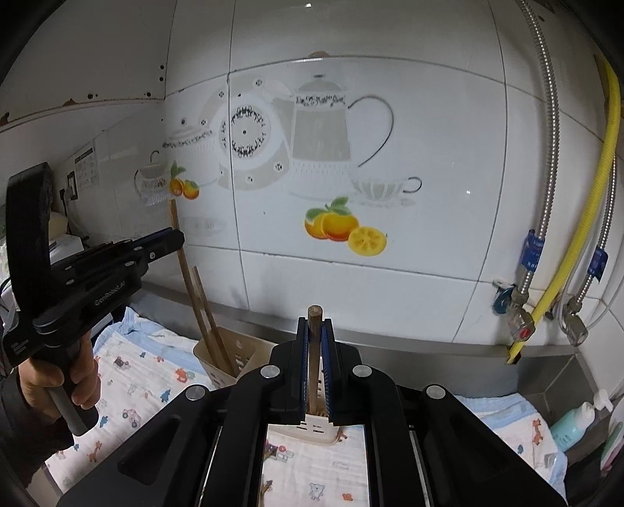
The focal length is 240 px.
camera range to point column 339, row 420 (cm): 6.8
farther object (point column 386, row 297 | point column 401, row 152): point column 386, row 297
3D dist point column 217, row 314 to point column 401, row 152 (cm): 35.7
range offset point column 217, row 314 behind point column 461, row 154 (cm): 17.7
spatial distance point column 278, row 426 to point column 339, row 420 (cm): 27.5
